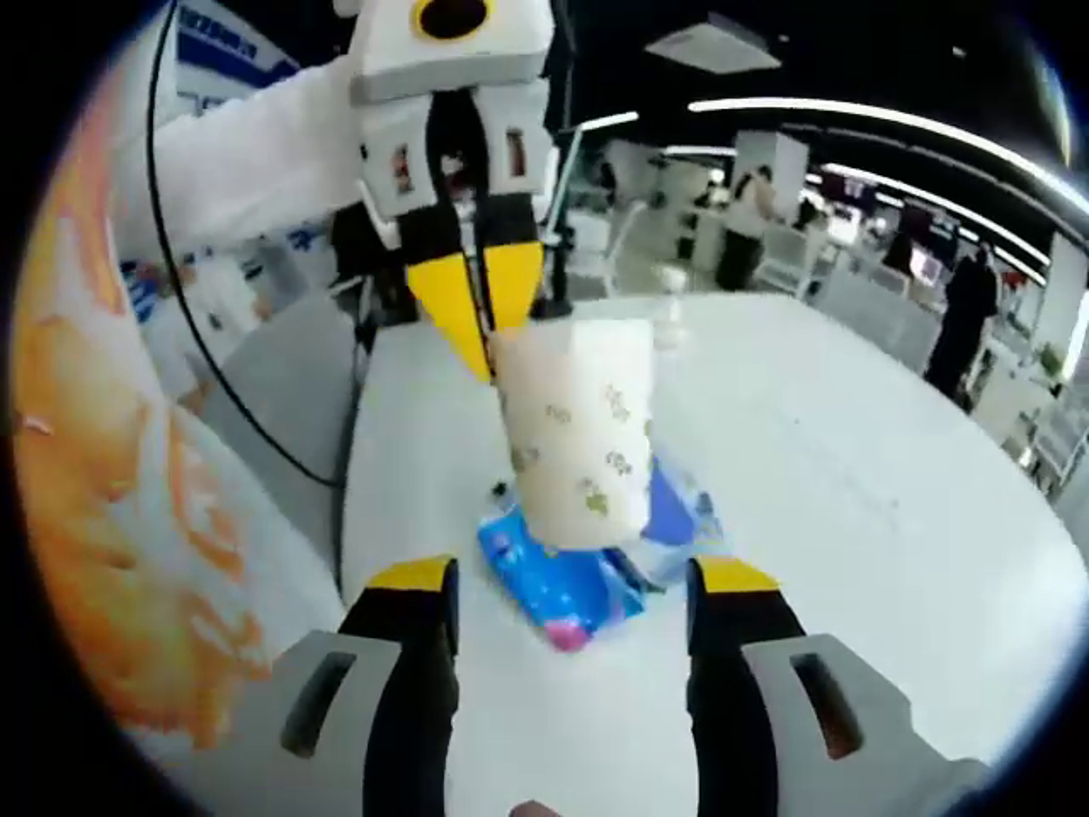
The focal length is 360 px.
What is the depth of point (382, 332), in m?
0.660
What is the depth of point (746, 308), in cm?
82.2
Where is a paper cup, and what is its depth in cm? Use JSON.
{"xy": [572, 378], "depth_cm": 10.7}
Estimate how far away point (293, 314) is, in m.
0.390
